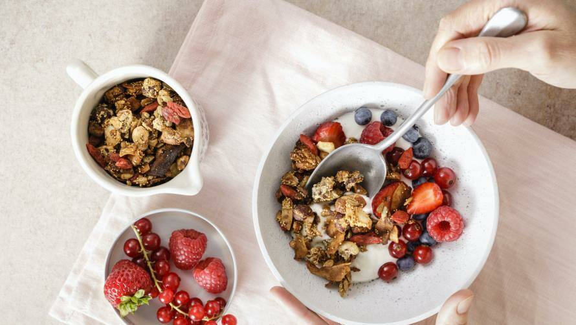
[request] what is distance of the raspberry at x=444, y=224 to the camera
Give it in centimeters.
[reply] 39.7 cm.
[request] What depth does the camera see the metal spoon at, in centimeters?
[reply] 39.2 cm.
[request] In this picture, how far from the camera is the fresh strawberry at x=127, y=287, in centimeters?
[reply] 38.7 cm.
[request] The spot at pixel x=68, y=4 — depth, in centimeters?
[reply] 52.2 cm.
[request] Say whether the spot at pixel x=193, y=59 is located less than 20 cm from the camera that shot this. Answer yes or no.
[reply] No.
[request] Which one is farther, camera-wise: the spot at pixel x=246, y=256 or the spot at pixel x=18, y=61?
[reply] The spot at pixel x=18, y=61.
[request] What distance separates the raspberry at x=444, y=224 from the fresh strawberry at x=127, y=287, in centimeters?
[reply] 22.5 cm.
